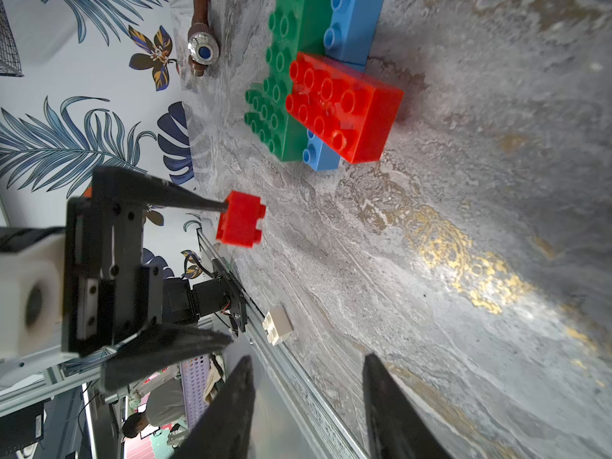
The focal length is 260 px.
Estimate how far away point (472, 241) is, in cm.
11.8
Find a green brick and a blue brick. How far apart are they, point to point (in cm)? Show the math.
Green brick: pixel (280, 131), depth: about 17.2 cm
Blue brick: pixel (349, 35), depth: about 13.5 cm
Offset in the image plane: about 5.3 cm
Depth offset = 17.2 - 13.5 = 3.7 cm
Straight-line distance = sqrt(offset in the image plane^2 + depth offset^2) = sqrt(5.3^2 + 3.7^2) = 6.5 cm
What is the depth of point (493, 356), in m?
0.12
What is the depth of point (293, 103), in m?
0.14
